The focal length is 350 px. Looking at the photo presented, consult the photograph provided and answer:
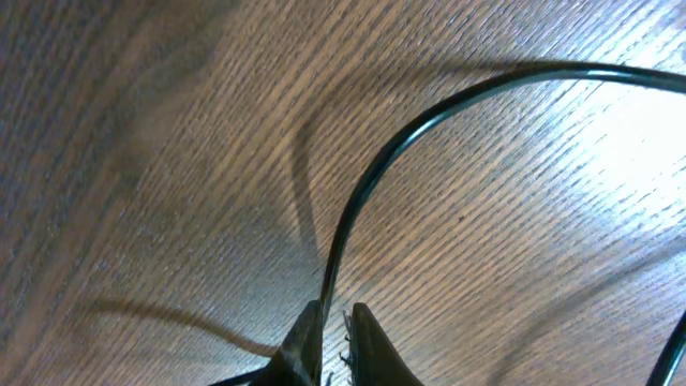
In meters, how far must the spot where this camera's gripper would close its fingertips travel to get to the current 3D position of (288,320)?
0.027

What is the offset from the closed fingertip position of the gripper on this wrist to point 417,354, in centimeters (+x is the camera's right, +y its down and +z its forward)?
(2.6, 1.9, 2.0)

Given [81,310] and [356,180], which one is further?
[81,310]

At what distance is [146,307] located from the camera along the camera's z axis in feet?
0.391

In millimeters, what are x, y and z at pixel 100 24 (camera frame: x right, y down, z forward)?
(-60, -42, 87)

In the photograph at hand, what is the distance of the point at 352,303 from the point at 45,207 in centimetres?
10.1

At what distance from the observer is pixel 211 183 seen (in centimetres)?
9.9

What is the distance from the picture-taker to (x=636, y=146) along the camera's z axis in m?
0.084

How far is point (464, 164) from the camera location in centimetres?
9.0

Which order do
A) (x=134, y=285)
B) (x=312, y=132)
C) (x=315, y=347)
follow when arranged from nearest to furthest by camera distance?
1. (x=315, y=347)
2. (x=312, y=132)
3. (x=134, y=285)

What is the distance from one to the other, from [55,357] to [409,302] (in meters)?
0.138

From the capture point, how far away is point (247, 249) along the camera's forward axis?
4.18 inches

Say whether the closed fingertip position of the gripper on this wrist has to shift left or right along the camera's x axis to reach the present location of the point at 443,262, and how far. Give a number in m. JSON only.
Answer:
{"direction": "right", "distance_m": 0.030}

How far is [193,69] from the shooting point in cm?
8.8

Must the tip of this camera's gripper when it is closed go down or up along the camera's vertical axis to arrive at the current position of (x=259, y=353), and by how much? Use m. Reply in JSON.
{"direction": "down", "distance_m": 0.022}

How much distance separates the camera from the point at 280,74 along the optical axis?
0.087 metres

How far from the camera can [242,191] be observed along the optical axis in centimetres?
9.9

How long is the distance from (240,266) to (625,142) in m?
0.109

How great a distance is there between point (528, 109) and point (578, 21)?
20mm

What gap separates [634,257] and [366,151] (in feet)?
0.260

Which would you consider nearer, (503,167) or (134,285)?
(503,167)

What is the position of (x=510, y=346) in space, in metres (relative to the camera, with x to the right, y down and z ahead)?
(0.054, 0.049, 0.110)

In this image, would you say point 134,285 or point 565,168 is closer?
point 565,168

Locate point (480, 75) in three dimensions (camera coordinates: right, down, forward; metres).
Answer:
(0.033, -0.028, 0.082)

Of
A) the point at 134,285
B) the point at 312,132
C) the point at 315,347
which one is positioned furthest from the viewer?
the point at 134,285

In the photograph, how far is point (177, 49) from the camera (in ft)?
0.285

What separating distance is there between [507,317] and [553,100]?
0.065 meters
